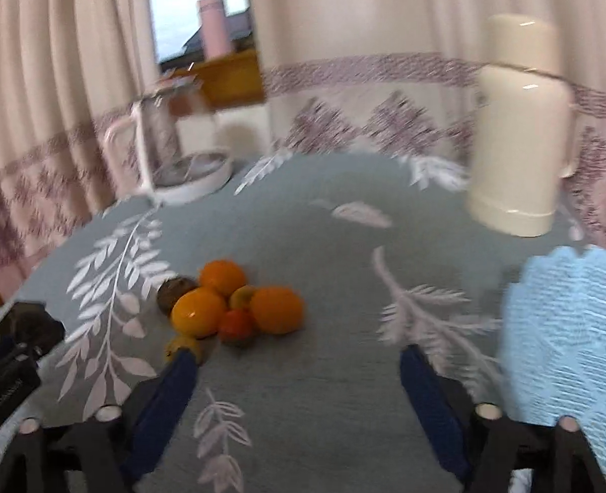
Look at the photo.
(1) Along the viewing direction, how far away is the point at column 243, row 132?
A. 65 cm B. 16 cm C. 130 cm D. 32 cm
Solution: A.
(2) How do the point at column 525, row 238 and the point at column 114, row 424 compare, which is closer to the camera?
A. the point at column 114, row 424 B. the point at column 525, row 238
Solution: A.
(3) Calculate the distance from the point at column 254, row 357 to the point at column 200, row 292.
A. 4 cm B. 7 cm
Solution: B.
